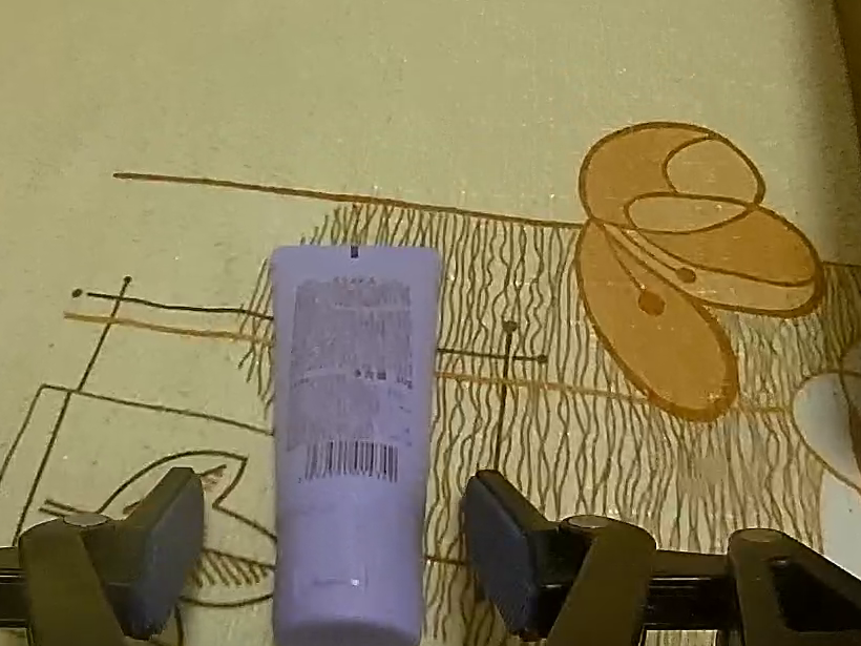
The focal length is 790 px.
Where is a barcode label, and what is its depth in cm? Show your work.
Location: (338, 455)
Opposite edges: (306, 459), (398, 461)
Size in pixels = √((398 - 306)² + (461 - 459)²) = 92 px
Real size ≈ 1.7 cm
Distance from the camera = focal length · real size / size in pixels = 790 · 1.7 / 92 = 14.6 cm
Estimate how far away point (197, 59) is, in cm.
28.0
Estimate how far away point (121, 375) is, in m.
0.20
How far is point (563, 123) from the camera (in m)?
0.24
